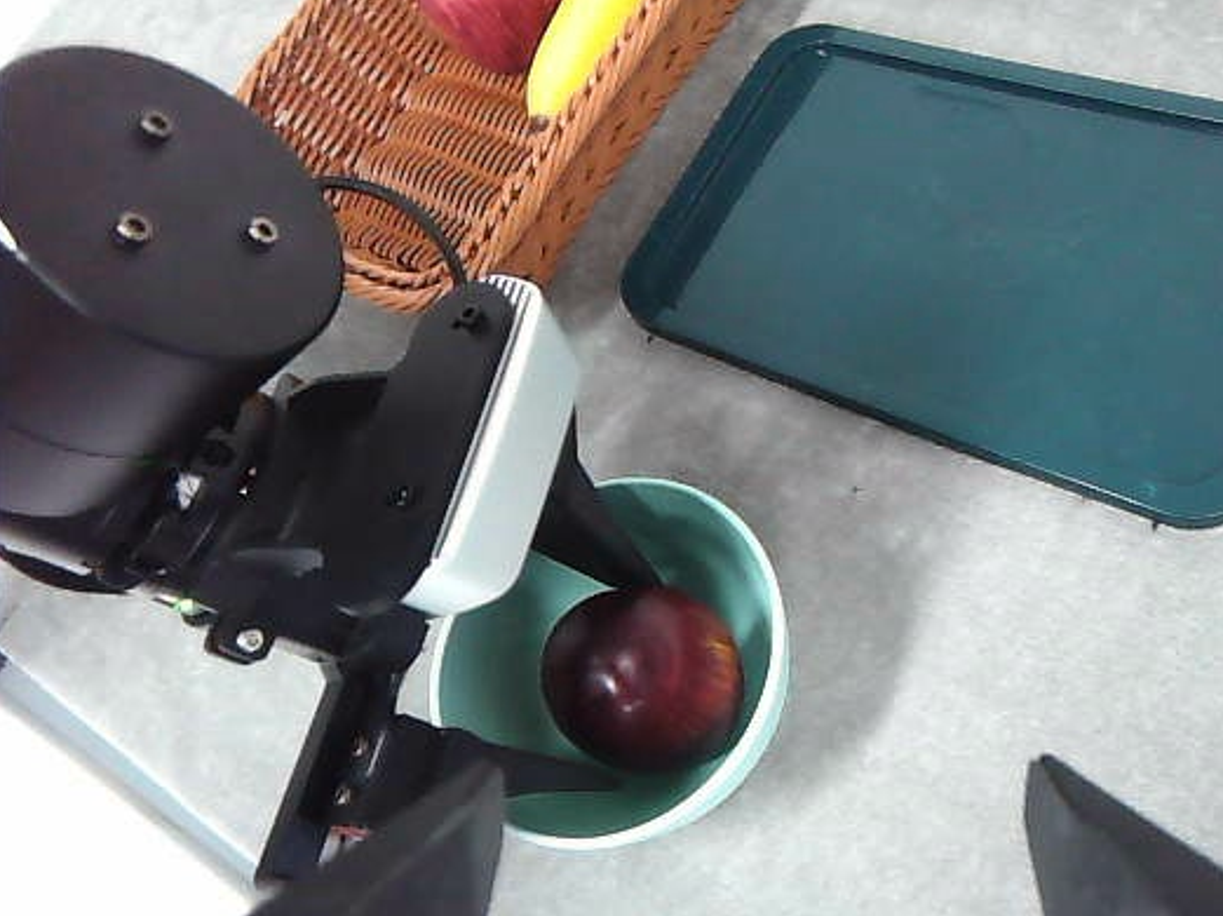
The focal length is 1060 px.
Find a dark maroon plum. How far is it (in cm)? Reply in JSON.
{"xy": [642, 677], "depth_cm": 32.0}
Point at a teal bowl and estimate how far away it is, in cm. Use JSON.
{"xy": [693, 541], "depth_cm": 37.6}
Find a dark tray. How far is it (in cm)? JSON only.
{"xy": [1085, 283], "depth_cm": 38.9}
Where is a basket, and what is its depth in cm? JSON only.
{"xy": [360, 85], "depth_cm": 52.2}
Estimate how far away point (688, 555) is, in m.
0.381
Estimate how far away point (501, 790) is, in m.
0.123
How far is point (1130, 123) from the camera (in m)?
0.409
